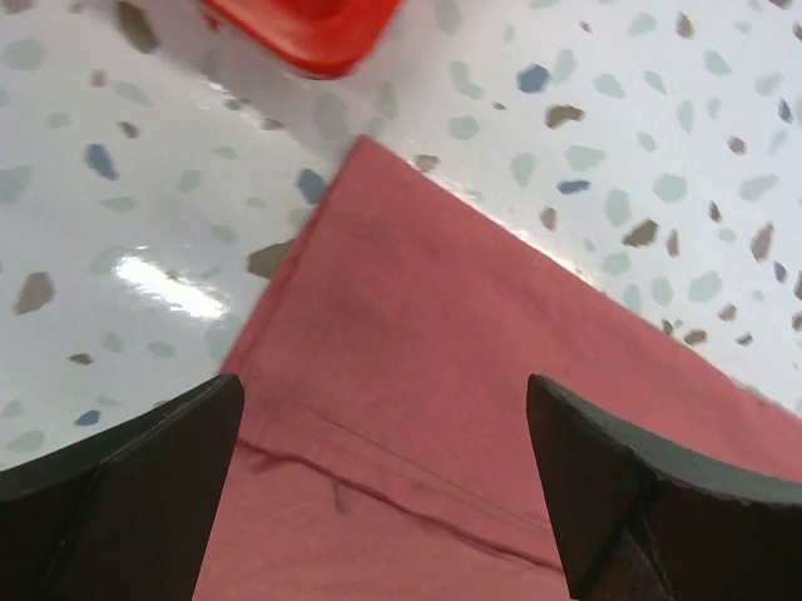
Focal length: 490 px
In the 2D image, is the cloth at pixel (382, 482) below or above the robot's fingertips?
below
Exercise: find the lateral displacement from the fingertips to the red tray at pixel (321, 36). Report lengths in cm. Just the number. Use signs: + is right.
-1.6
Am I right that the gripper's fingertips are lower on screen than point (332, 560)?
no
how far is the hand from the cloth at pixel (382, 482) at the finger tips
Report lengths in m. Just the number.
0.120
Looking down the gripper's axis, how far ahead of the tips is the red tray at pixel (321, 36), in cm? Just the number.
6.6
